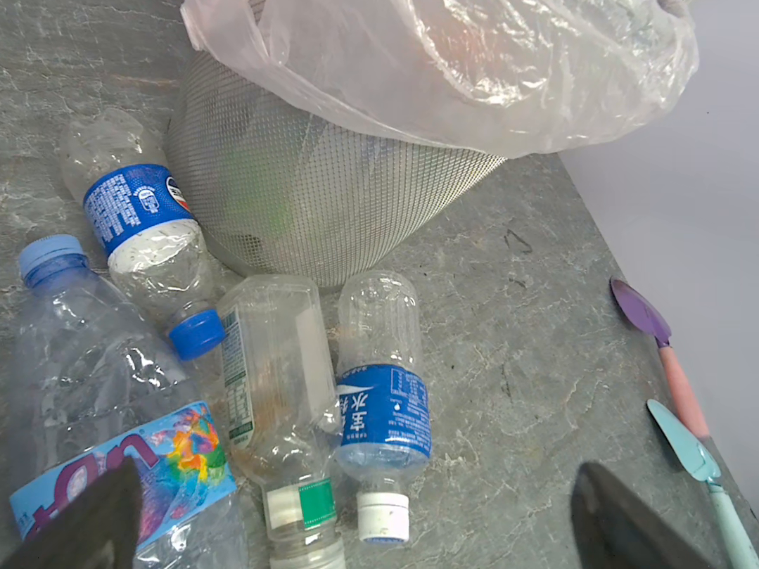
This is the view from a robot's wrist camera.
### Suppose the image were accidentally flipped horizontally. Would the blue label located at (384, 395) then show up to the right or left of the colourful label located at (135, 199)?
left

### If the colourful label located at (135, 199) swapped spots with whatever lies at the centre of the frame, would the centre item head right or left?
left

